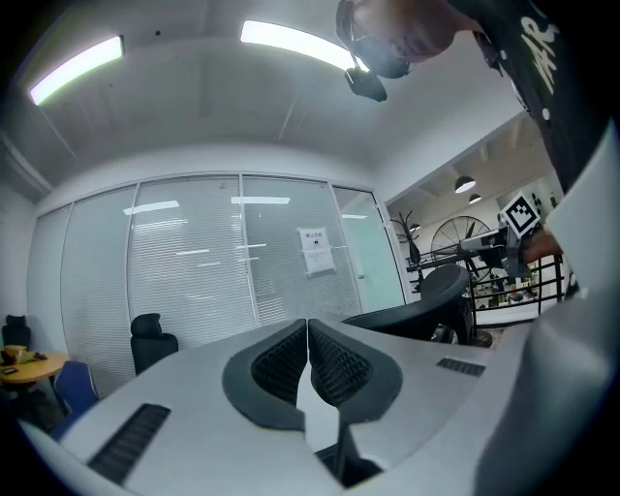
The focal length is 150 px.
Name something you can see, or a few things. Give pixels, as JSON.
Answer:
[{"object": "chair", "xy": [425, 305]}]

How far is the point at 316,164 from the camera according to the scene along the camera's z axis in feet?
5.541

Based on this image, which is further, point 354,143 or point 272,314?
point 354,143

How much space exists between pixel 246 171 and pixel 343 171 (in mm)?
1273

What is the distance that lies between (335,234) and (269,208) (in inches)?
28.61

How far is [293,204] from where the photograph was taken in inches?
55.68

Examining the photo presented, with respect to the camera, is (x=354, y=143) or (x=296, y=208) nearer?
(x=296, y=208)

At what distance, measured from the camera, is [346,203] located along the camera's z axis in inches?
70.61

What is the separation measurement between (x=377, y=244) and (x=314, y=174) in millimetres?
1235

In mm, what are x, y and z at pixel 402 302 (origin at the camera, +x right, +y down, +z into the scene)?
(1382, 803, 1850)

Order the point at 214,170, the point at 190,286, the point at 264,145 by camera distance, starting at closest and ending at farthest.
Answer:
1. the point at 190,286
2. the point at 214,170
3. the point at 264,145

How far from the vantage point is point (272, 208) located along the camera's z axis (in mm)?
1316

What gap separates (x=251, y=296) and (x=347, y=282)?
0.936 metres

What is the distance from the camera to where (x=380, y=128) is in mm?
1927

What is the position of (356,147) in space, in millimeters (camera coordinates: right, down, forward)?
(843, -1775, 2210)

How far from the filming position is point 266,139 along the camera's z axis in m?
1.485

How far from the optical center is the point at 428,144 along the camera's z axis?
1392 mm

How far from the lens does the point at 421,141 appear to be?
1.466 metres
